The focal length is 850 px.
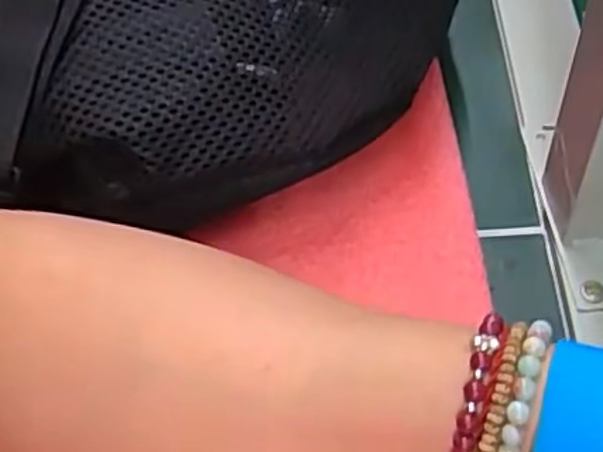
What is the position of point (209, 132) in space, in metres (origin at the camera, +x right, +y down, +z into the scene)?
(-0.031, -0.033, 0.304)

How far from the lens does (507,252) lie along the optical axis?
353mm

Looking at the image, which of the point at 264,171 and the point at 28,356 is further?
the point at 264,171

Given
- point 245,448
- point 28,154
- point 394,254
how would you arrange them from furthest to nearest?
point 394,254, point 28,154, point 245,448

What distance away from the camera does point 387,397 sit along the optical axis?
230 millimetres

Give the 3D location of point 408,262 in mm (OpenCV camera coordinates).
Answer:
(44, 15, 343)

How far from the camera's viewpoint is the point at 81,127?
29.6 cm

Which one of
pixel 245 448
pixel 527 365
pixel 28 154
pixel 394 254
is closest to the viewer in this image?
pixel 527 365

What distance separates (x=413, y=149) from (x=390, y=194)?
2.6cm

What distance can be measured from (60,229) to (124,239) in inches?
0.78

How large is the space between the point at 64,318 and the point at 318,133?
0.370ft

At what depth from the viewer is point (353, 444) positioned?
235 millimetres

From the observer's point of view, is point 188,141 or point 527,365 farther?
point 188,141

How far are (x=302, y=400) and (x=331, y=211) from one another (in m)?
0.13

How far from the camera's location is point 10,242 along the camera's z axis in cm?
26.6

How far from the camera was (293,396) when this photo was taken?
0.23 m

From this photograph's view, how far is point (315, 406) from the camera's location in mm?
234

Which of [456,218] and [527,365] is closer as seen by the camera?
[527,365]

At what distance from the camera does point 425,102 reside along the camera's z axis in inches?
15.06

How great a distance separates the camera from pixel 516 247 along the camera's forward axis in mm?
352

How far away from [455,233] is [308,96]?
83 mm

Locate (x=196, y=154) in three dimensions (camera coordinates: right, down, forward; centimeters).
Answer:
(-3.6, -2.5, 30.4)

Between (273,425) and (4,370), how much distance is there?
8.0 centimetres
